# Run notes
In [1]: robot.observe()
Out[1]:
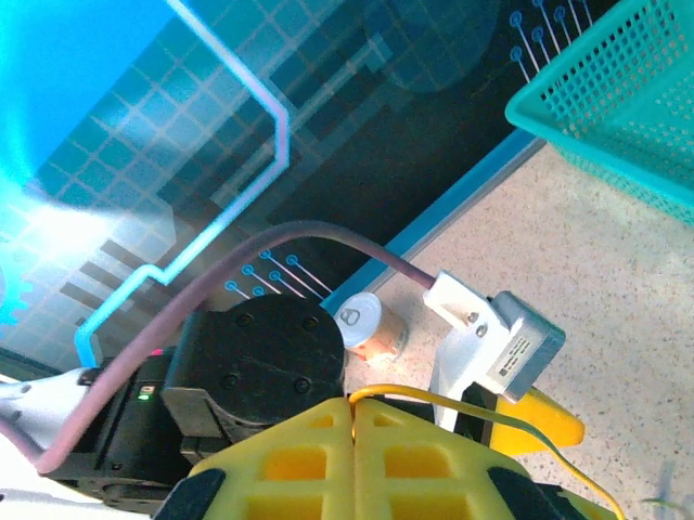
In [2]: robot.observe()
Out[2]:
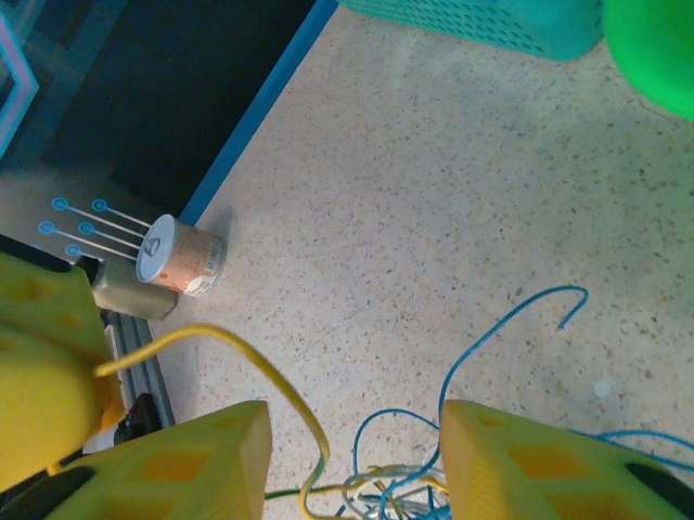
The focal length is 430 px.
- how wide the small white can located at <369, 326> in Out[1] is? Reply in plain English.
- I'd say 3.6 inches.
